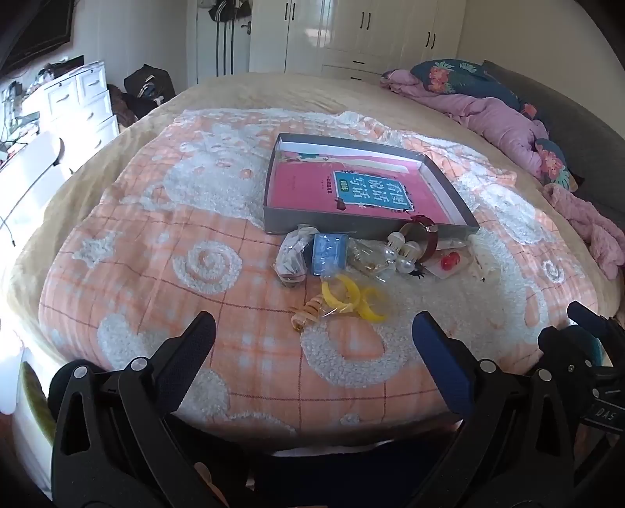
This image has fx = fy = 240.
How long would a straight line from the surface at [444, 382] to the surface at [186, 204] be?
Around 33.6cm, point to point.
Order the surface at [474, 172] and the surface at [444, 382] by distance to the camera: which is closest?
It's the surface at [444, 382].
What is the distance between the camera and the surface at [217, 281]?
22.5cm or so.
